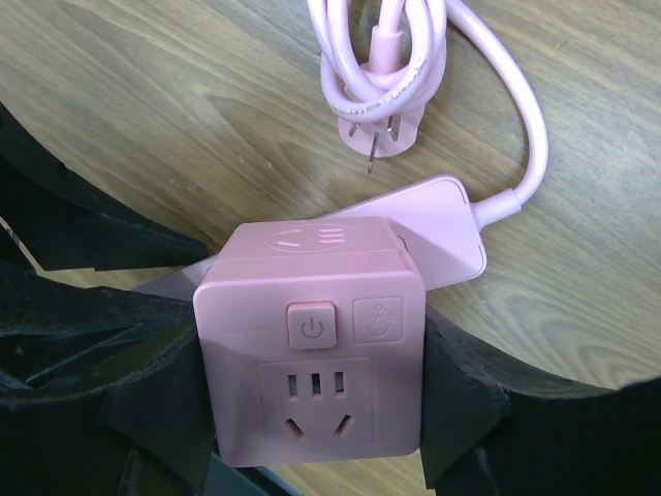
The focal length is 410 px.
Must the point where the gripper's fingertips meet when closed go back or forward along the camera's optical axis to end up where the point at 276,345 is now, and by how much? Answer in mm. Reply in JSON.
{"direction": "back", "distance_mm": 44}

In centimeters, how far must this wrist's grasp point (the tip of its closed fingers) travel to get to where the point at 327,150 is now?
8.1

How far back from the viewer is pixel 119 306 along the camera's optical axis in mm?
157

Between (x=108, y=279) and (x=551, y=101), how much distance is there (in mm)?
257

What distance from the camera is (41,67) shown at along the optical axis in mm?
229

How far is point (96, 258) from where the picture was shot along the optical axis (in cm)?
19.4

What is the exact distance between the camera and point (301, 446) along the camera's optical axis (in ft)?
0.37

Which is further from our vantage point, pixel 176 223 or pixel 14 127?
pixel 176 223

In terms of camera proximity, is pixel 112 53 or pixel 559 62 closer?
pixel 559 62

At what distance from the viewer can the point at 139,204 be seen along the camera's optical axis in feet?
0.77

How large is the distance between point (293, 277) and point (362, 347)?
0.03m

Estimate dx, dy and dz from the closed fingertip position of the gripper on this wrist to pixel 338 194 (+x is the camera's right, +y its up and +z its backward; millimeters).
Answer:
(8, 47, -49)

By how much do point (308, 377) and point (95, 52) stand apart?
0.701ft

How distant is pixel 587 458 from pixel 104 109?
25.8cm

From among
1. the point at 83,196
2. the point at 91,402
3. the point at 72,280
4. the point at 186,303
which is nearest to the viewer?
the point at 91,402

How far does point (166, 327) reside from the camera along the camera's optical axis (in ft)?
0.61

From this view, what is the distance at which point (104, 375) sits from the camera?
81 millimetres

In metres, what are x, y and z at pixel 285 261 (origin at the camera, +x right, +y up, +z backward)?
(-0.013, -0.003, -0.113)

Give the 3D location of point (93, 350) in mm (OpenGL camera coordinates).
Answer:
(-100, -42, -170)

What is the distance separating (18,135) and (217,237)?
102mm

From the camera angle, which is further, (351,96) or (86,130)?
(86,130)

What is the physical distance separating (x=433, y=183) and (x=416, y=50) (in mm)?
48

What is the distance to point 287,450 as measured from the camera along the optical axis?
0.11 metres

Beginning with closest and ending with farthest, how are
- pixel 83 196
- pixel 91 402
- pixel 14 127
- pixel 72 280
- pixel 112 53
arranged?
pixel 91 402, pixel 14 127, pixel 83 196, pixel 112 53, pixel 72 280

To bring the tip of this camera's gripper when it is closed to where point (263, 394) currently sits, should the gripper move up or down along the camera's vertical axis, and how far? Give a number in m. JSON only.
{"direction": "down", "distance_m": 0.019}

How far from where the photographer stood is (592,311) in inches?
7.04

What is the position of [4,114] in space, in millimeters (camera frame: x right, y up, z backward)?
(-110, 46, -136)
